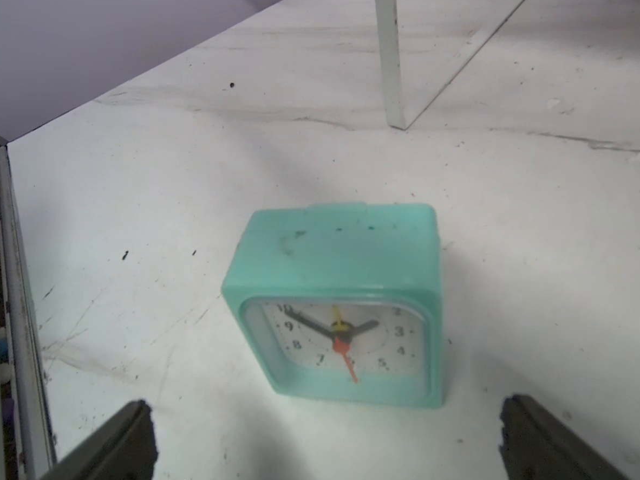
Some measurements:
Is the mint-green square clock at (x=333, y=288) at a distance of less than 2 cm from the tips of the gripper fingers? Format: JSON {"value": false}
